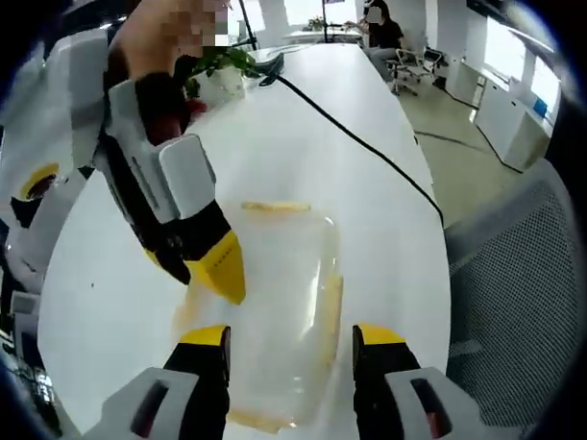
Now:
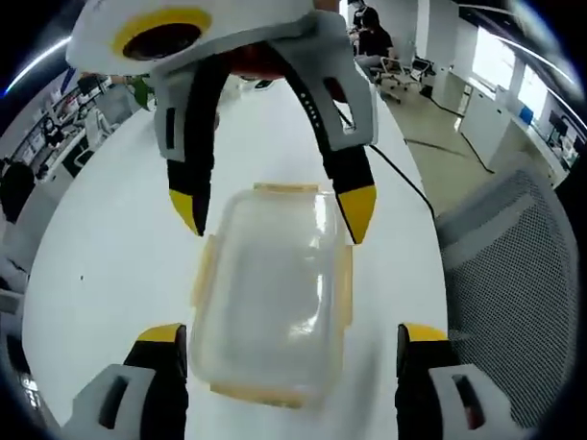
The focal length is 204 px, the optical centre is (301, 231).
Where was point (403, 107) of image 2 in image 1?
[420, 99]
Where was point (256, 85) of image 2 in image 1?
[260, 83]
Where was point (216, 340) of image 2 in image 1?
hidden
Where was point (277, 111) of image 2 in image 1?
[279, 111]
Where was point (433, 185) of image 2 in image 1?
[446, 184]
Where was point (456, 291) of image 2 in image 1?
[463, 310]
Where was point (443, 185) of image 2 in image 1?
[459, 181]
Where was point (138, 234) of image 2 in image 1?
hidden
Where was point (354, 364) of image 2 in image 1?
[343, 388]
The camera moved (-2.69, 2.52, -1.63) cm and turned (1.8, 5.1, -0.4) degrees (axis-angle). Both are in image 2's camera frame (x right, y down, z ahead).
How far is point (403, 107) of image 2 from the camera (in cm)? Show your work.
In image 1: (420, 99)
Lens distortion: too large to triangulate
Depth by eye ≈ 214.5 cm
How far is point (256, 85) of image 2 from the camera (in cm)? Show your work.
In image 1: (260, 83)
Lens distortion: too large to triangulate
Depth by eye ≈ 56.0 cm
